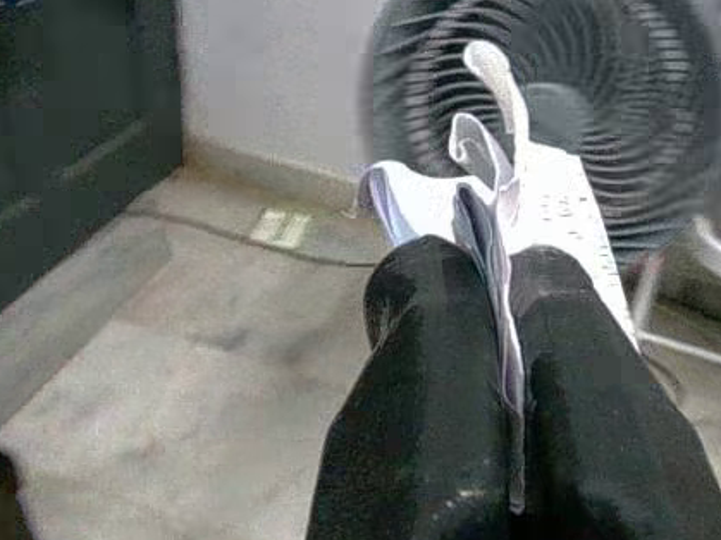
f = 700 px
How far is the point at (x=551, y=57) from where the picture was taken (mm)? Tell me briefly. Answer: The z-distance from the camera to the point at (x=551, y=57) is 462 mm.
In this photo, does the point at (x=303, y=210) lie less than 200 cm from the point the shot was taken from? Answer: yes
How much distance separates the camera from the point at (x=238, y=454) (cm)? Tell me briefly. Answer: Relative to the camera, the point at (x=238, y=454) sits at a depth of 101.4 cm.
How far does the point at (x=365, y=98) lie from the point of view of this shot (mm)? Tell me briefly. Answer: From the viewpoint of this photo, the point at (x=365, y=98) is 507 mm away.
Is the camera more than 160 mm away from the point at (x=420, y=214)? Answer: no
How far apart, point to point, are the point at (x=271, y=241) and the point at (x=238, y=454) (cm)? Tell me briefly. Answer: The distance separating the point at (x=271, y=241) and the point at (x=238, y=454) is roughly 46.6 cm.
